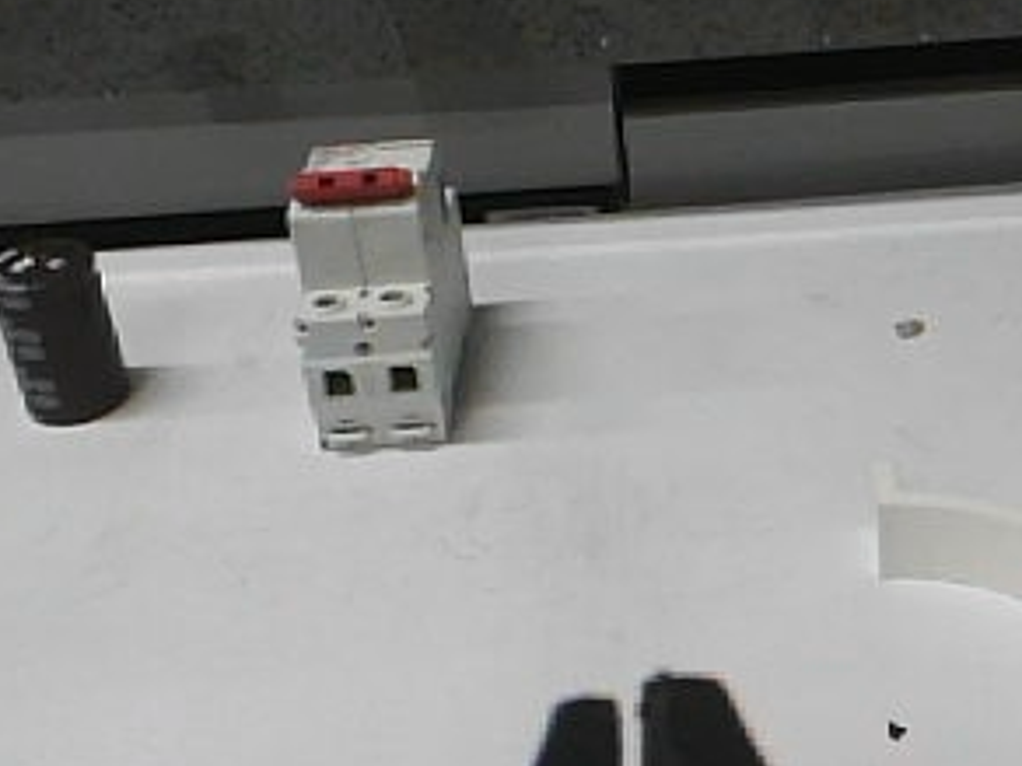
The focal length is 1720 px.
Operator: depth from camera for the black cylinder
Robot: 47.5 centimetres
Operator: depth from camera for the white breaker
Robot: 45.0 centimetres
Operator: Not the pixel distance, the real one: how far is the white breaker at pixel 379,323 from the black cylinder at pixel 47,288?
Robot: 9.8 centimetres
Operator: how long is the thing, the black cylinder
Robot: 5.3 centimetres
